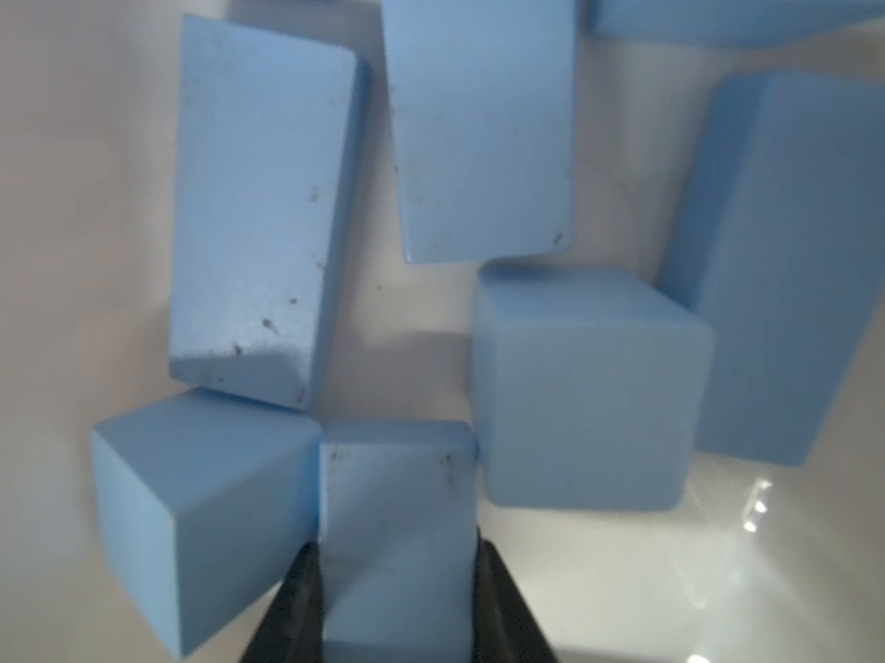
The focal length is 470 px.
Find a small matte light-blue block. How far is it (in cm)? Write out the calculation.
Pixel: (207, 467)
Opposite edges: (108, 562), (316, 424)
Size in the image = sqrt((316 - 108)**2 + (562 - 424)**2) = 250 px
Physical size ~ 4.3 cm
Depth = focal length * physical size / size in the image = 470 * 4.3 / 250 = 8.1 cm
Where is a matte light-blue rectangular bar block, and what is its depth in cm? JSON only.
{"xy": [817, 163], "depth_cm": 7.0}
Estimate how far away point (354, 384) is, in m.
0.10
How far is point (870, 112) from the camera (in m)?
0.07
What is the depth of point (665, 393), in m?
0.07
